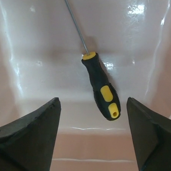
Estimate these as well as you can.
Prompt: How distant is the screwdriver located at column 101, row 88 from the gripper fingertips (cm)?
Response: 2.1

